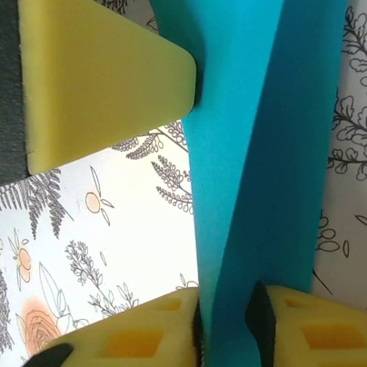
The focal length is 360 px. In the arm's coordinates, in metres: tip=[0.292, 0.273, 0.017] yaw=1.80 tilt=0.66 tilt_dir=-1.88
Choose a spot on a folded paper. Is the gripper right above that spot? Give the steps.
Folded paper: at (253, 131)
Spot straight below the gripper: (233, 301)
Offset right in the picture ~ 0.009 m
Offset up in the picture ~ 0.045 m
Picture right, in the arm's axes = (cos(yaw), sin(yaw)) = (cos(1.80), sin(1.80)) = (-0.227, 0.974)
Picture up, in the arm's axes = (-sin(yaw), cos(yaw)) = (-0.974, -0.227)
Move = offset right * picture right + offset up * picture up = 0.009 * (-0.227, 0.974) + 0.045 * (-0.974, -0.227) = (-0.046, -0.001) m
New position = tip + move = (0.292, 0.273) + (-0.046, -0.001) = (0.246, 0.272) m
Length of the move = sqrt((-0.046)**2 + (-0.001)**2) = 0.046 m
Lined up (within 0.02 m)? 0.046 >= 0.02, so no
